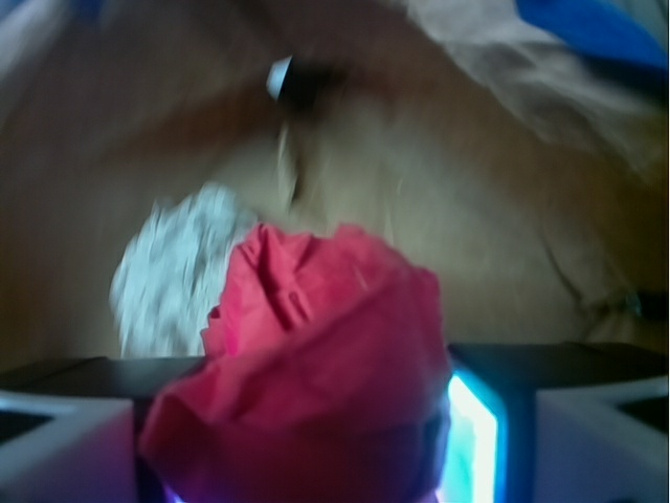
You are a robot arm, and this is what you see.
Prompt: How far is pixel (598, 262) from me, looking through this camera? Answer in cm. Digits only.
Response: 12.0

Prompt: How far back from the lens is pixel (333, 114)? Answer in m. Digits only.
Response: 0.153

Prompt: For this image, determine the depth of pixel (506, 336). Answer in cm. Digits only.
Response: 12.9

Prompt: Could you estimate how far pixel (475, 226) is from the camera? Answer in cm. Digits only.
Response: 14.0

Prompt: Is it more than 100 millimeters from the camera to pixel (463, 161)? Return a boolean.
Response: true

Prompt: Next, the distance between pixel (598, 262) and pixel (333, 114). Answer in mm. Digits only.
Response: 121

